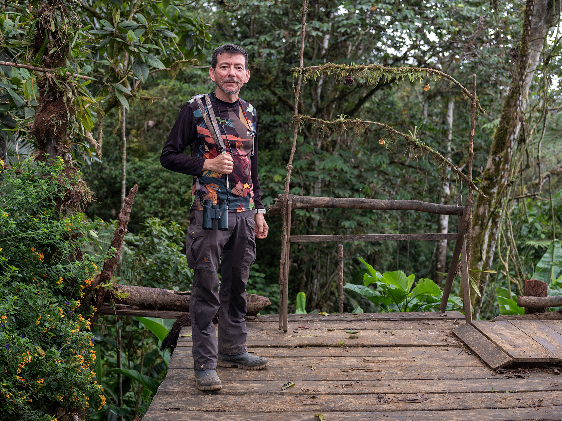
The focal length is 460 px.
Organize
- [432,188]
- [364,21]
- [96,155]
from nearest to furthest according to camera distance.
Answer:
[96,155] < [364,21] < [432,188]

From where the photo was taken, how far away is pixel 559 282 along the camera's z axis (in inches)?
209

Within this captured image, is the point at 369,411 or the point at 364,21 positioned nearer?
the point at 369,411

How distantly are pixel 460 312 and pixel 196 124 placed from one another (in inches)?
113

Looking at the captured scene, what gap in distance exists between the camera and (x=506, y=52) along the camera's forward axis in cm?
717

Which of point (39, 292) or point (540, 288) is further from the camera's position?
point (540, 288)

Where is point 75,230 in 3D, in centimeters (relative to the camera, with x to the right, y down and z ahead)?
(-135, 13, 308)

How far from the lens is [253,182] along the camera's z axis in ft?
9.79

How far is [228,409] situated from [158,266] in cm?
303

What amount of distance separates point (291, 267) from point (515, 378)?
6.61 m

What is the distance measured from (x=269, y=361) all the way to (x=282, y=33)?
5.94 m

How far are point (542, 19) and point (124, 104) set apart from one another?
4.60 metres

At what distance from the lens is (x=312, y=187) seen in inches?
327

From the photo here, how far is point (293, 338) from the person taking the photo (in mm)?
3481

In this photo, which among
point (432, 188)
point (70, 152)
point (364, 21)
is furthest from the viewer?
point (432, 188)

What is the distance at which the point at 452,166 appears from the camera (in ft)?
11.5

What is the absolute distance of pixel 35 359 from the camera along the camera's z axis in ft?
8.34

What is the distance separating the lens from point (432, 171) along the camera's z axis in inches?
352

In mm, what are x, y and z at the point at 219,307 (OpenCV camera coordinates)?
(-385, 613, 2948)

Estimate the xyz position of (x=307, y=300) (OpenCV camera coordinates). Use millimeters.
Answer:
(524, 1739, 9036)

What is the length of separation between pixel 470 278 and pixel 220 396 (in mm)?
2640

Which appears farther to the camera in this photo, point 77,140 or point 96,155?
point 96,155

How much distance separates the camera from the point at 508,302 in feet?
15.8
